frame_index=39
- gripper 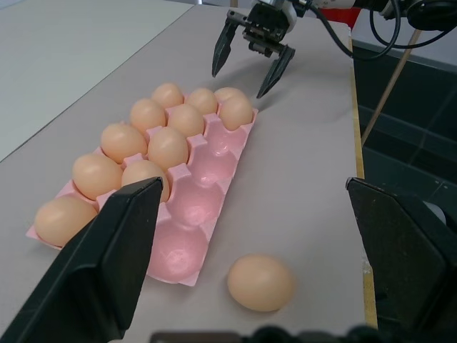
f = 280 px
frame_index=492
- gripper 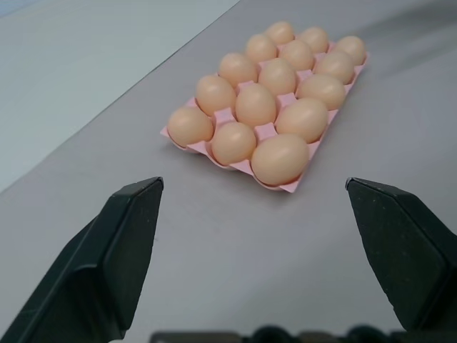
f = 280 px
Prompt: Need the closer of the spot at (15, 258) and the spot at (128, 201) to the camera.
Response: The spot at (128, 201)

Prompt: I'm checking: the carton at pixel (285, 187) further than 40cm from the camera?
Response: No

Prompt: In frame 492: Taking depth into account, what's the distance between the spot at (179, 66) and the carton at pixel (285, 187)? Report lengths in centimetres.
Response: Approx. 25.0cm

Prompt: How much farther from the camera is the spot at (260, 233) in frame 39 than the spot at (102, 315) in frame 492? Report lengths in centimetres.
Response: 18.4cm

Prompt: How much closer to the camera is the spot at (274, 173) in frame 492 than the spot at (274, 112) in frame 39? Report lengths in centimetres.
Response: 16.2cm

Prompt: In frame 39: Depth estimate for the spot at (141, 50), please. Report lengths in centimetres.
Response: Approx. 50.6cm

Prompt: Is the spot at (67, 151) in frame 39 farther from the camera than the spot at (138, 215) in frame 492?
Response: Yes

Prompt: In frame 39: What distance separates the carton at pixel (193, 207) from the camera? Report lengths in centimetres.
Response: Approx. 25.0cm

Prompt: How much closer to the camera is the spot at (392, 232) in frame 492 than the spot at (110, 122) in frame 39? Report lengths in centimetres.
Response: 27.7cm

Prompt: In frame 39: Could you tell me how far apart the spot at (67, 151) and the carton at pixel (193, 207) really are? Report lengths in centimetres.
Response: Approx. 17.2cm

